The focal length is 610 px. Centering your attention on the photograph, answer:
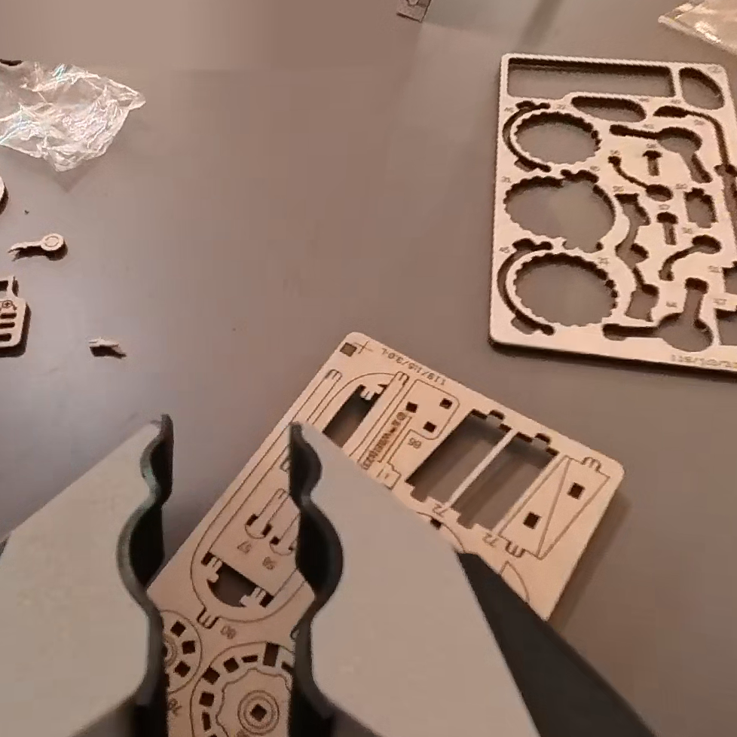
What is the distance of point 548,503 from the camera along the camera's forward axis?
18.0 centimetres

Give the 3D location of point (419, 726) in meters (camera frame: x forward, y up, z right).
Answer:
(0.064, -0.040, 0.006)

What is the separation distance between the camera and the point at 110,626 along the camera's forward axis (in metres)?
0.07

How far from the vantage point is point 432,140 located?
28.7cm

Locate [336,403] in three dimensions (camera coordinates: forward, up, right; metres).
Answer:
(0.193, -0.012, -0.011)

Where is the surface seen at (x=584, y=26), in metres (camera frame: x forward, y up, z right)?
(0.346, 0.151, 0.092)

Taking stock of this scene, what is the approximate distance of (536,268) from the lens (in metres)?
0.25

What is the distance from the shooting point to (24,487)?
16.8cm

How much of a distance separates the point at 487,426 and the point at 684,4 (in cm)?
26.2

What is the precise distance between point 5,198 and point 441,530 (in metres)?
0.22

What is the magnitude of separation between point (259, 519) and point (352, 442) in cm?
3.7

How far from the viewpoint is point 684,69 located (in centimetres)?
32.2

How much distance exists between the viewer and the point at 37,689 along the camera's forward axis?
5.9cm

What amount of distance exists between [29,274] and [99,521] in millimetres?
170

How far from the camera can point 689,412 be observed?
8.39 inches

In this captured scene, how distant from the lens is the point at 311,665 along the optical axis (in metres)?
0.07

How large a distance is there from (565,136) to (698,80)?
70 mm
